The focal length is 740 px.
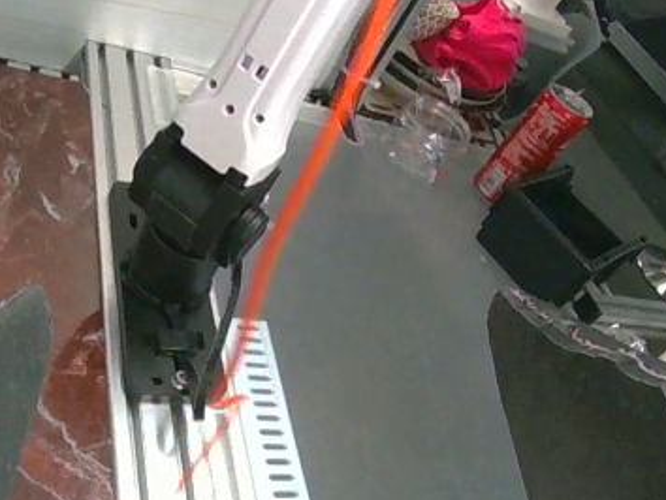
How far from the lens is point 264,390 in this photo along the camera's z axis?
1.729 ft

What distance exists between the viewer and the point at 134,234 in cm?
55.9

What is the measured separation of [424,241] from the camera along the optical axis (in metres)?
0.744

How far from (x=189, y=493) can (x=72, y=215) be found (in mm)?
233

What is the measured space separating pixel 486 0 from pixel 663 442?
34.49 inches

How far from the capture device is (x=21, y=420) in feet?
0.433

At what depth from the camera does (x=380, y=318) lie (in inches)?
25.10

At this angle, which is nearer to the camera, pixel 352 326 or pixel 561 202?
pixel 352 326

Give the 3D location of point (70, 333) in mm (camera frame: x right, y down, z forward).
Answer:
(-177, 56, 485)

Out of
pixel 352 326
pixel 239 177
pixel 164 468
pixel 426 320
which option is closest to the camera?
pixel 239 177

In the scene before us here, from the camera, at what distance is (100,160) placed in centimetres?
60.8

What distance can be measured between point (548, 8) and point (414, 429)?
0.995 meters

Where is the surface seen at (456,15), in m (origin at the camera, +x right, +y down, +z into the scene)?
(0.143, -0.274, 0.859)

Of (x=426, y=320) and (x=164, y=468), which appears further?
(x=426, y=320)

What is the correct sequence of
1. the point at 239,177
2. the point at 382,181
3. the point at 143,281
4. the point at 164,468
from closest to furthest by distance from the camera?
the point at 239,177 < the point at 164,468 < the point at 143,281 < the point at 382,181

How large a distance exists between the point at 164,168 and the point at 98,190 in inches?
6.79

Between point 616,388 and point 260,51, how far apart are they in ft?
1.073

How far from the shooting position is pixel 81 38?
0.707m

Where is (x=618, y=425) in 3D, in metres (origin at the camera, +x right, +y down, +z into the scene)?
(0.037, 0.023, 0.102)

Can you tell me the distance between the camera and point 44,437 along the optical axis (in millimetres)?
430

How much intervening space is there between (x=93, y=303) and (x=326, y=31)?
0.258 meters

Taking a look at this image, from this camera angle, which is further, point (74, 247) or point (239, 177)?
point (74, 247)

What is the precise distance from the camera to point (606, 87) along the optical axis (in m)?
3.610
